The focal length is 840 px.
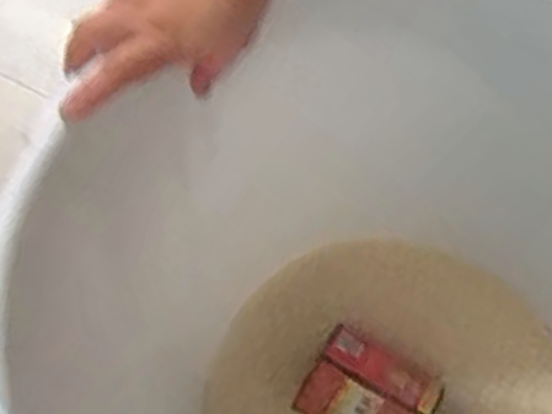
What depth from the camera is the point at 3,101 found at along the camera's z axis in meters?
1.114

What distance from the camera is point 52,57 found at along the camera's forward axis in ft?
3.757

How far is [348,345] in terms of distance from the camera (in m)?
0.831

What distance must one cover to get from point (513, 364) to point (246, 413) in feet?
0.911

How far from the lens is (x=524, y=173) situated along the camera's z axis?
0.652 m

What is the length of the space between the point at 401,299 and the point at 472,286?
77 mm

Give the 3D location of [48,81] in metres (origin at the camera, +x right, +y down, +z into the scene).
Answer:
(-0.304, -0.168, 1.127)

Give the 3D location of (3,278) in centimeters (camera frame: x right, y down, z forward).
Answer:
(-15.8, 4.1, 49.3)

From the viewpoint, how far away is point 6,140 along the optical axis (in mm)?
1087

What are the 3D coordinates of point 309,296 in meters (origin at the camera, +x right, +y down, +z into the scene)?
(0.036, 0.098, 0.911)

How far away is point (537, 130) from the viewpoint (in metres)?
0.635

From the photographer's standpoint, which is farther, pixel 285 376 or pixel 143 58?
pixel 285 376

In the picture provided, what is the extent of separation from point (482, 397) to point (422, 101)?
353 millimetres

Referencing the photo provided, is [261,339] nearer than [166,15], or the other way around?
[166,15]

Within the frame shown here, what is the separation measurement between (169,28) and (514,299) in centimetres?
51.5

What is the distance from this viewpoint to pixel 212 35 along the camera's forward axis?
0.535 meters

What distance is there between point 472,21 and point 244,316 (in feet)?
1.344

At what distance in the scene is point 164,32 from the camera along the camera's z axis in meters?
0.521

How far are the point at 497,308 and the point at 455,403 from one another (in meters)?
0.107

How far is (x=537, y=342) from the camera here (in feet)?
2.769
